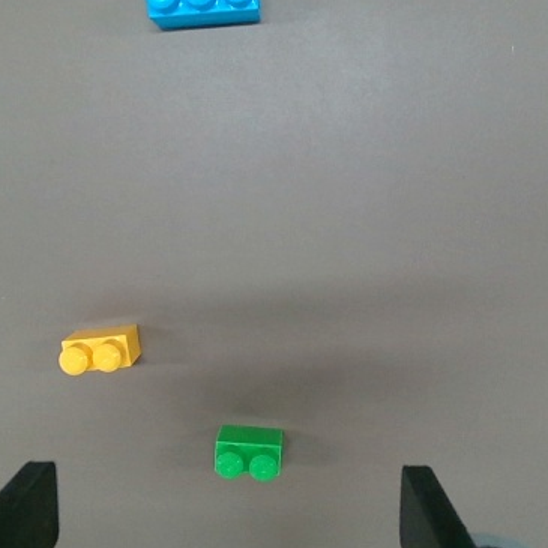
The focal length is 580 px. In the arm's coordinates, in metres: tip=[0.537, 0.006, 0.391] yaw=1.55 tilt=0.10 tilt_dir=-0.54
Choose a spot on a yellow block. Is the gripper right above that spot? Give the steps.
Yellow block: at (92, 349)
Where the gripper would land: (279, 249)
Error right in the picture ≈ -0.170 m
Error up in the picture ≈ -0.083 m
Picture right, in the arm's axes = (cos(yaw), sin(yaw)) = (cos(1.55), sin(1.55)) = (0.021, 1.000)
Picture up, in the arm's axes = (-sin(yaw), cos(yaw)) = (-1.000, 0.021)
Move = error right × picture right + error up × picture up = -0.170 × (0.021, 1.000) + (-0.083) × (-1.000, 0.021) = (0.079, -0.172) m
Goal = tip + move = (0.537, 0.006) + (0.079, -0.172) = (0.616, -0.166) m
Distance to move = √(0.079² + (-0.172)²) = 0.189 m
Lined up (within 0.02 m)? 0.189 ≥ 0.02, so no
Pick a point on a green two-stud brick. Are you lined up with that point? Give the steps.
Green two-stud brick: at (245, 449)
Where the gripper would land: (279, 249)
Error right in the picture ≈ -0.033 m
Error up in the picture ≈ -0.183 m
Picture right, in the arm's axes = (cos(yaw), sin(yaw)) = (cos(1.55), sin(1.55)) = (0.021, 1.000)
Picture up, in the arm's axes = (-sin(yaw), cos(yaw)) = (-1.000, 0.021)
Move = error right × picture right + error up × picture up = -0.033 × (0.021, 1.000) + (-0.183) × (-1.000, 0.021) = (0.182, -0.037) m
Goal = tip + move = (0.537, 0.006) + (0.182, -0.037) = (0.719, -0.031) m
Distance to move = √(0.182² + (-0.037)²) = 0.186 m
Lined up (within 0.02 m)? 0.186 ≥ 0.02, so no
